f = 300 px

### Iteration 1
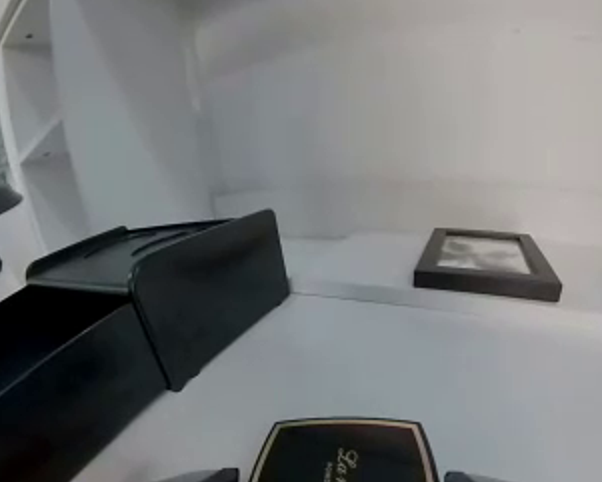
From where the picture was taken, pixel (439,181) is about 37.9 cm away.
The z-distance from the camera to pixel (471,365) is 14.5 cm.

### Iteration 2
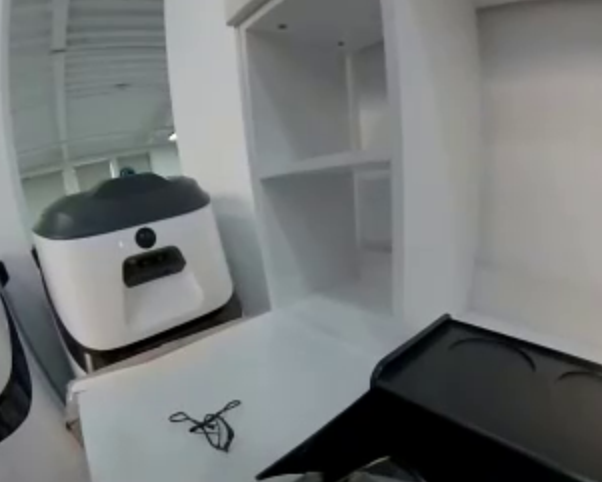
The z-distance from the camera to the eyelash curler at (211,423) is 28.0 cm.
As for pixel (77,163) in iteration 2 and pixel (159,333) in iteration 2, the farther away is pixel (77,163) in iteration 2.
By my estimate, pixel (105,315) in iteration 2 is 69.7 cm from the camera.

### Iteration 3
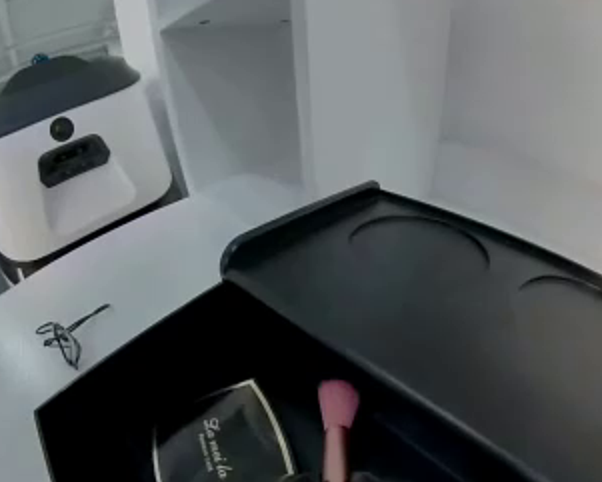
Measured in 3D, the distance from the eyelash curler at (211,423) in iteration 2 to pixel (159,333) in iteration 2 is 57.2 cm.
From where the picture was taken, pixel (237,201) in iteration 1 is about 55.7 cm away.
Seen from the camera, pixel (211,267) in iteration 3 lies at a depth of 29.9 cm.
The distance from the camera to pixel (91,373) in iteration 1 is 12.9 cm.
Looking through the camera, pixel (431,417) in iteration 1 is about 11.6 cm away.
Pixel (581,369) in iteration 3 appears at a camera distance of 8.4 cm.
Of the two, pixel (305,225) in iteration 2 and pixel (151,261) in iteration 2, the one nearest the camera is pixel (305,225) in iteration 2.
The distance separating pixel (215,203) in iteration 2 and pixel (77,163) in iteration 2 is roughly 519.8 cm.
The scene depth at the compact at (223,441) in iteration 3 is 11.8 cm.
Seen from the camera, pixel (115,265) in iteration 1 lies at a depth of 22.3 cm.
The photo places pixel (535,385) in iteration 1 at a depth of 11.9 cm.
